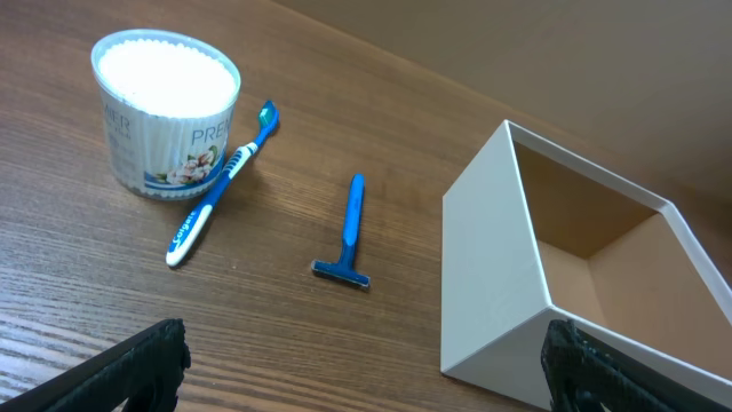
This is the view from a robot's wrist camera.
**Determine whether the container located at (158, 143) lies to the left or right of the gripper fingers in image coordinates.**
left

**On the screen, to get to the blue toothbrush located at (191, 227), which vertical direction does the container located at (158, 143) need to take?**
down

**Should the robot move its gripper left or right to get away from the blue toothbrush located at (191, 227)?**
right

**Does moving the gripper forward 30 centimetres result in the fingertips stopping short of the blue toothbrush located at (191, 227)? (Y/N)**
N

